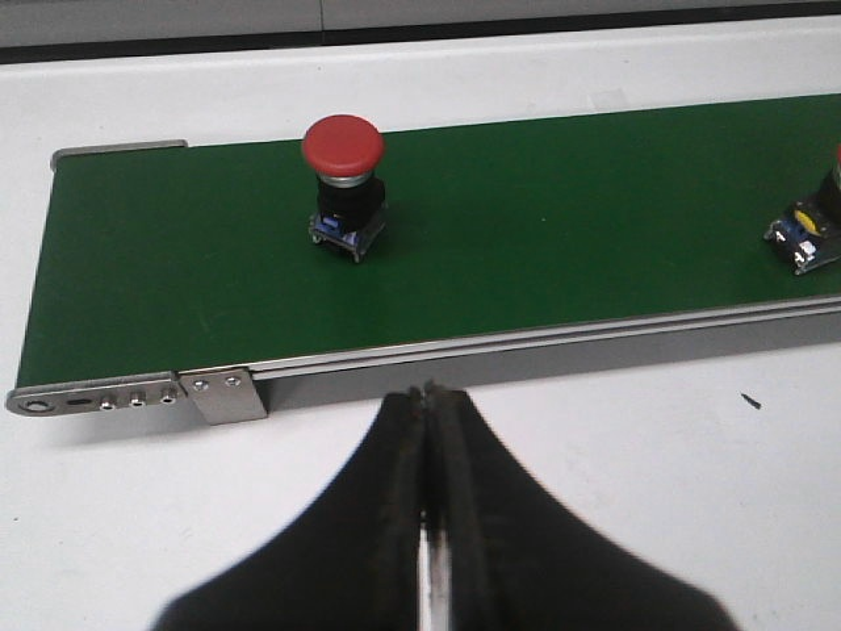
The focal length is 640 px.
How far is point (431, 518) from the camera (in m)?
0.102
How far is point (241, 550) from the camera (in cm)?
34.0
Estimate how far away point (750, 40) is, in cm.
56.3
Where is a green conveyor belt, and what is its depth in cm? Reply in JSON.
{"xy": [181, 263], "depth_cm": 34.8}
